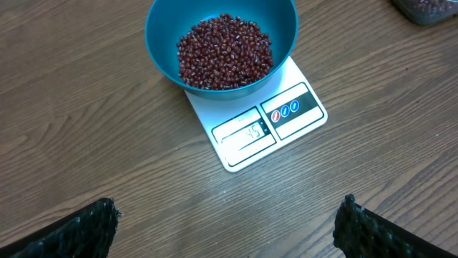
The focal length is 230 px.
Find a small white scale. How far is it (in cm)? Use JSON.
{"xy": [268, 125], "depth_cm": 30.3}
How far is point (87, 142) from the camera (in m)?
0.333
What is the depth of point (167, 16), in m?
0.282
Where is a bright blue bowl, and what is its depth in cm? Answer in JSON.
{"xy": [220, 44], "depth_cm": 29.9}
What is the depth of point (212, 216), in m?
0.292
